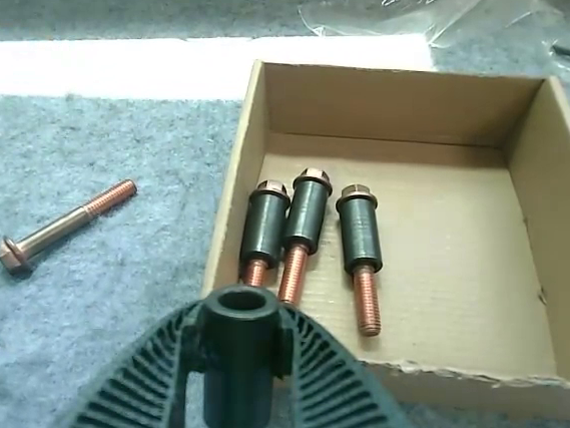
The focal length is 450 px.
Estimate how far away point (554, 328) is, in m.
0.20
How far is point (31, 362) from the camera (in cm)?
19.7
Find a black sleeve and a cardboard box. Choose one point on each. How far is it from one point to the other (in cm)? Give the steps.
Black sleeve: at (235, 363), depth: about 11.5 cm
Cardboard box: at (394, 107), depth: about 24.9 cm
Difference across the image: about 12.8 cm
Depth difference = 24.9 - 11.5 = 13.4 cm
Total distance = sqrt(difference across the image^2 + depth difference^2) = sqrt(12.8^2 + 13.4^2) = 18.5 cm
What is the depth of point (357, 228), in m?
0.21
